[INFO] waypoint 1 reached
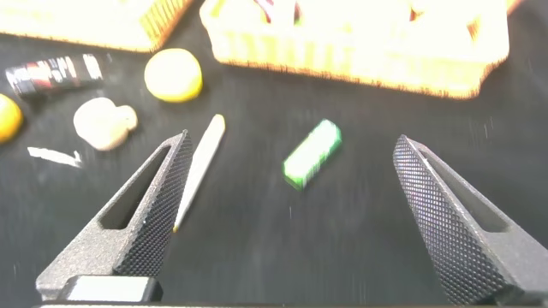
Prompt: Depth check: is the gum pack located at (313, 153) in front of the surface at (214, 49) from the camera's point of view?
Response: Yes.

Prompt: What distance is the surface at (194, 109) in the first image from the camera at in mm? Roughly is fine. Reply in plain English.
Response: The camera is 410 mm from the surface at (194, 109) in the first image.

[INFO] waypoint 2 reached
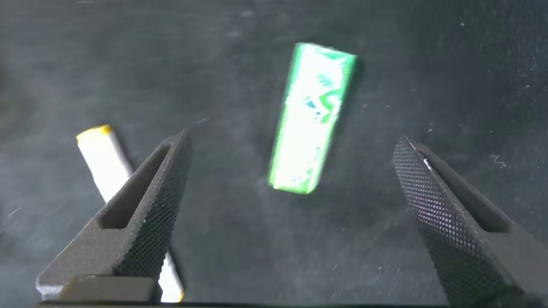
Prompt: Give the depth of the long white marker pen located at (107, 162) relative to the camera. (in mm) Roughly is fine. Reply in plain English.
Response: Looks like 179 mm.

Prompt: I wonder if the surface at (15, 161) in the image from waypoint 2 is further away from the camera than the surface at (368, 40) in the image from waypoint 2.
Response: Yes.

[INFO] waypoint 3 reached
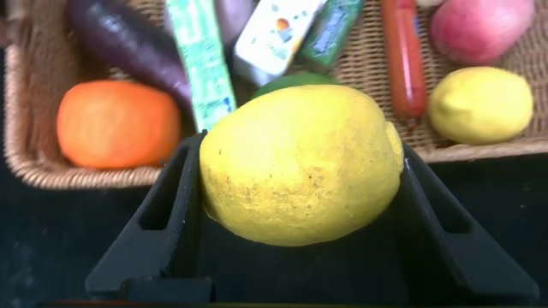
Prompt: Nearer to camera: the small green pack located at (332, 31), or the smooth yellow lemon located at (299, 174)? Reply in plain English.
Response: Looks like the smooth yellow lemon.

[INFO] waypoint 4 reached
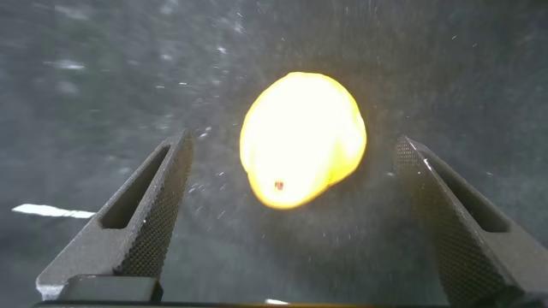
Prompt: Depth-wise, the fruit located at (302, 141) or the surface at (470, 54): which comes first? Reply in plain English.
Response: The fruit located at (302, 141) is nearer.

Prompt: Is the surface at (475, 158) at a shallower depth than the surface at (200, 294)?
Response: Yes.

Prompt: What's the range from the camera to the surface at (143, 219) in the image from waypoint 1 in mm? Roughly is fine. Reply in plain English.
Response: It's about 83 mm away.

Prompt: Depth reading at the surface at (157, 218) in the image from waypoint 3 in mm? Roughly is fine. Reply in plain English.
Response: Close to 85 mm.

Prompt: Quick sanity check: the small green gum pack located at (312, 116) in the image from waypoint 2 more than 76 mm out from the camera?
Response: Yes.

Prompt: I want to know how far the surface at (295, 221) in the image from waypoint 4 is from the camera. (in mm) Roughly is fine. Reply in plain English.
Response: Close to 205 mm.

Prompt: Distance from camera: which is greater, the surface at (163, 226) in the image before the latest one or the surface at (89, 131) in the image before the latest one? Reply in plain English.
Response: The farther one is the surface at (89, 131) in the image before the latest one.

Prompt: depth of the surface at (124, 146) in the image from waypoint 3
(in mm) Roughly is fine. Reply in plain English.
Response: 165 mm or so.

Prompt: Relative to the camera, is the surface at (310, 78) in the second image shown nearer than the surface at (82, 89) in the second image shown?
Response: Yes.

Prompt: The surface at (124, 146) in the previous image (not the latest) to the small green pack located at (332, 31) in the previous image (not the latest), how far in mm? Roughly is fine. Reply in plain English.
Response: approx 181 mm

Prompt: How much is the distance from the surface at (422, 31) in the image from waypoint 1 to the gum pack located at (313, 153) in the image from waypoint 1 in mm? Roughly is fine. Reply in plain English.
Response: I'd say 209 mm.

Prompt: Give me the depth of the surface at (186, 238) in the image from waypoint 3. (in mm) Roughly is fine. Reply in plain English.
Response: 84 mm or so.

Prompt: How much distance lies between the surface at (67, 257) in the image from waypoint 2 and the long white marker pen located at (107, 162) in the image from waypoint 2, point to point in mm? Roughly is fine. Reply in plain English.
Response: About 124 mm.

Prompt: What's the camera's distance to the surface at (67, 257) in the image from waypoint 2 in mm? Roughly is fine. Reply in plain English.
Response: It's 70 mm away.

